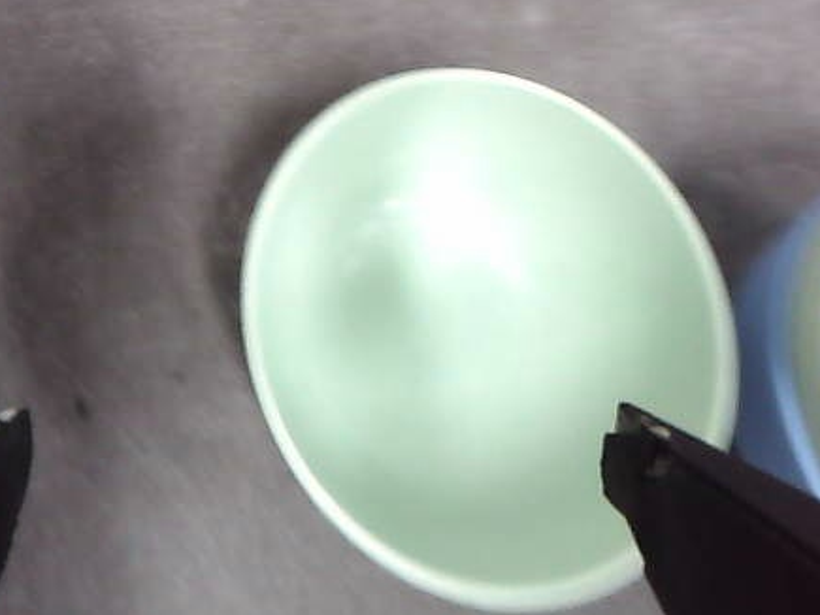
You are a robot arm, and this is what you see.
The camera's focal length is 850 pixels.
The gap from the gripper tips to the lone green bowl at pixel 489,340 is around 0.16 m.
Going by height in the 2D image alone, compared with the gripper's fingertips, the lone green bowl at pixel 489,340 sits higher.
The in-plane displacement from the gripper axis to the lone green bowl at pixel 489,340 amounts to 0.05 m right and 0.05 m down.
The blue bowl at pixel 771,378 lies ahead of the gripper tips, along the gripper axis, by 0.11 m.
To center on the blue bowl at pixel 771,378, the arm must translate right.
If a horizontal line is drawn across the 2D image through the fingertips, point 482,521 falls below it.
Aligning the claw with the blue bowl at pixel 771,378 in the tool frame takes 0.13 m right and 0.05 m down.
